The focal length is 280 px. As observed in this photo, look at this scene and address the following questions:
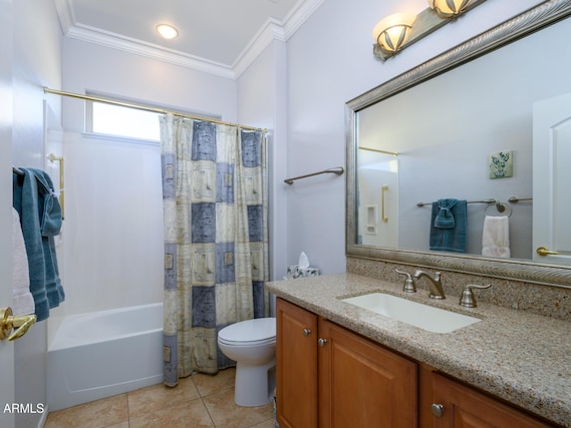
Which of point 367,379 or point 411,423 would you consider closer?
point 411,423

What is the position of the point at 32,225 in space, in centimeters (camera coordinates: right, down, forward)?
(-101, 4, 114)

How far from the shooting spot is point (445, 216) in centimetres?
123

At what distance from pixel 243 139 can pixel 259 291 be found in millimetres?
1287

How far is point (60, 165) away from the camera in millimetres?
1951

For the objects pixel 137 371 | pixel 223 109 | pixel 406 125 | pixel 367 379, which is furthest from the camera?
pixel 223 109

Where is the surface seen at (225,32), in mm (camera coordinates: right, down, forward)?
(-520, -1582, 2426)

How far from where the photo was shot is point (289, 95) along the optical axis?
2.37m

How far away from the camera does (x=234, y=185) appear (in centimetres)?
227

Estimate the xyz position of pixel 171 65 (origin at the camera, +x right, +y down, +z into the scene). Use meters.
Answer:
(-1.13, -1.47, 2.77)

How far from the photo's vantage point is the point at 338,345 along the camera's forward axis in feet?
3.38

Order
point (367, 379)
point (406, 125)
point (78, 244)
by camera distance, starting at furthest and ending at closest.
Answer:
point (78, 244)
point (406, 125)
point (367, 379)

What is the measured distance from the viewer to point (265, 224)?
2.37m

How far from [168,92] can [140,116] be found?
14.0 inches

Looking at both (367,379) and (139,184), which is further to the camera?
(139,184)

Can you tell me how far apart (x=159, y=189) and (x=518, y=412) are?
2859mm

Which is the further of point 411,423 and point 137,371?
point 137,371

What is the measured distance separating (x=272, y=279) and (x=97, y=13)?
255 cm

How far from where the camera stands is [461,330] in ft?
2.61

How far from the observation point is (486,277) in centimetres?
105

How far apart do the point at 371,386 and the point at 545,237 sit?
78 centimetres

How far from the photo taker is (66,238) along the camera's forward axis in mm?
2402

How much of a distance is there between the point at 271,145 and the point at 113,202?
5.05 ft
